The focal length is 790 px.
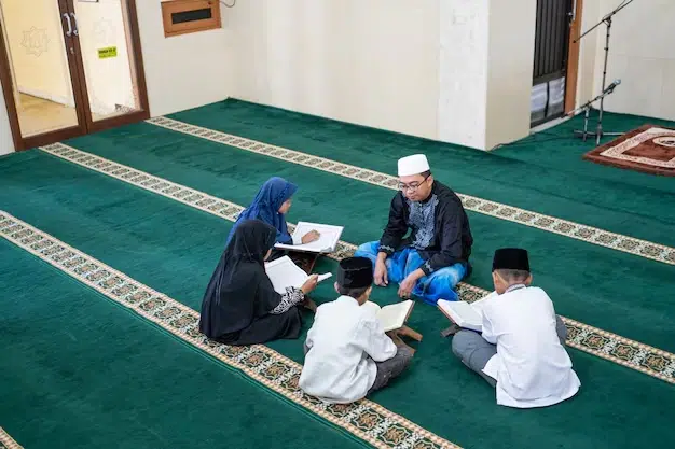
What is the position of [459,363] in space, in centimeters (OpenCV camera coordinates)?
(55, 62, 353)

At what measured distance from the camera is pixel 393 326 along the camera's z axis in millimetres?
3557

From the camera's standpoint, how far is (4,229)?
17.5 ft

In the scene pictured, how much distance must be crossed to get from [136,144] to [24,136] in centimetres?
100

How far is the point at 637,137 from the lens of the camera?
21.4ft

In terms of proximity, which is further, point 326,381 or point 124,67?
point 124,67

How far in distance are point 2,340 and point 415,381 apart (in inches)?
81.3

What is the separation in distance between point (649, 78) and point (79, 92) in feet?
17.1

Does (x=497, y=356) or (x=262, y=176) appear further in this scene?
(x=262, y=176)

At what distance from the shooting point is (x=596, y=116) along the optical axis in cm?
727

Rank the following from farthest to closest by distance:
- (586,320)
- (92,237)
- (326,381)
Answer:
(92,237), (586,320), (326,381)

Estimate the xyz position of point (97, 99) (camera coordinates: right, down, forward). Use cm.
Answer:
(-229, -119, 750)

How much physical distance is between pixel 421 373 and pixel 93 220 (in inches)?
115

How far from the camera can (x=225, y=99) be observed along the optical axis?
8523mm

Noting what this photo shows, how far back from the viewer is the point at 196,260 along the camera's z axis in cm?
473

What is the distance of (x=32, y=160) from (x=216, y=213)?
231 cm

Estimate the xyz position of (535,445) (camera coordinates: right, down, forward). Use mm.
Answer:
(747, 834, 2967)

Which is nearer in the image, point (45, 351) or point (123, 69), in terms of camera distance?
point (45, 351)

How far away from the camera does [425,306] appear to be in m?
4.05

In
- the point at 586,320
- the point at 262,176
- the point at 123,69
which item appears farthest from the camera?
the point at 123,69

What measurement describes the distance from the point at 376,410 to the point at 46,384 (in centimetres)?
150

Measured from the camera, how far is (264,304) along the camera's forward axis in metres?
3.71

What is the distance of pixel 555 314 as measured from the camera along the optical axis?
3.55 m
